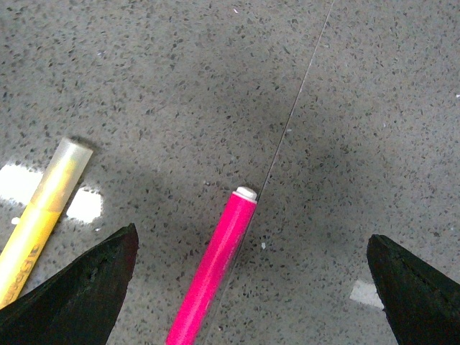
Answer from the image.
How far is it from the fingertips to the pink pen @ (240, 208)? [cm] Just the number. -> 5.4
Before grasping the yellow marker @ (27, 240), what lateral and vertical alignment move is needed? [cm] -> left by 10.1 and down by 2.2
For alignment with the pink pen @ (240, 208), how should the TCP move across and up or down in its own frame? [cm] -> left by 0.2 and down by 2.2
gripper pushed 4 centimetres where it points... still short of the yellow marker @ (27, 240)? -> no
